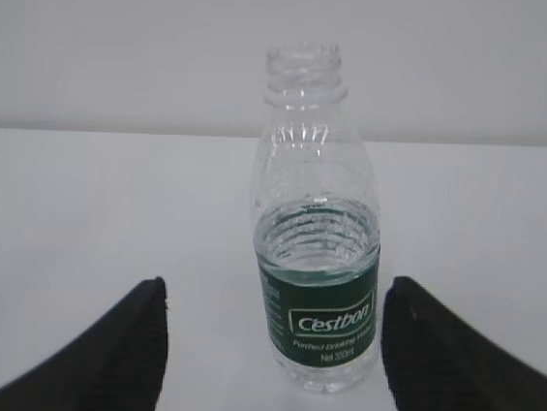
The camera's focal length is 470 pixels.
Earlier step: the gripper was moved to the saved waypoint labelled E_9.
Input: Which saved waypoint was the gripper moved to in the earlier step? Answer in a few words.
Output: Waypoint E_9
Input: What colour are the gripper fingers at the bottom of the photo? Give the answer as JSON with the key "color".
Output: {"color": "black"}
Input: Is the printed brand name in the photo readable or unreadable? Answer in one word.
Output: Readable
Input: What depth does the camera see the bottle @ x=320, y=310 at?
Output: 0.215 m
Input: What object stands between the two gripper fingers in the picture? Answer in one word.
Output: Bottle
